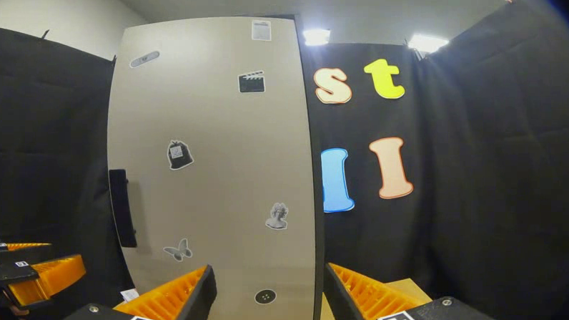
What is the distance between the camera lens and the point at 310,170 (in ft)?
1.266

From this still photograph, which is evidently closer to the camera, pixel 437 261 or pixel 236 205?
pixel 236 205

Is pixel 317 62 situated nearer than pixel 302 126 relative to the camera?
No

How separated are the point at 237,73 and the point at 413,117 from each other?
1.017 meters

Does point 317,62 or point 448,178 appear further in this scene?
point 317,62

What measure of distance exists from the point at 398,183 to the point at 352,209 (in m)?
0.266

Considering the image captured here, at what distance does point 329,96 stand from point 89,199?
147.9 cm

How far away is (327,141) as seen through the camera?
1.055 meters

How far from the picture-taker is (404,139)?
1.028 meters

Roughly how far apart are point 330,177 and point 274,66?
0.700m

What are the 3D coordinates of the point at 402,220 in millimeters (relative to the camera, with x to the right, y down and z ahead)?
(552, 309, 934)

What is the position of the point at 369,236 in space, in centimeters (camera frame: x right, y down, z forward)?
(39.1, 38.5, 93.2)

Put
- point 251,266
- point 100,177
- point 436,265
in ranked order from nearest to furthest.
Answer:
point 251,266, point 436,265, point 100,177

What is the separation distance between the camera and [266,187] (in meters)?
0.373

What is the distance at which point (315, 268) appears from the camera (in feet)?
1.218

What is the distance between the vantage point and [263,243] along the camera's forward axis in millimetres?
361

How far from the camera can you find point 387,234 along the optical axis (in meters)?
0.927

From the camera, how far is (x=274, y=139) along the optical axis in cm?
38.3

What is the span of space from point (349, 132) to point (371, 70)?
478 mm

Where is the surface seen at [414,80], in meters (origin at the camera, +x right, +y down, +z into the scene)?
(0.766, -0.522, 1.106)

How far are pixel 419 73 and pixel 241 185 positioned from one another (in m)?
1.321

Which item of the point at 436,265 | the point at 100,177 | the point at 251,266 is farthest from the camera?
the point at 100,177

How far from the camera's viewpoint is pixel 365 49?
1.210m
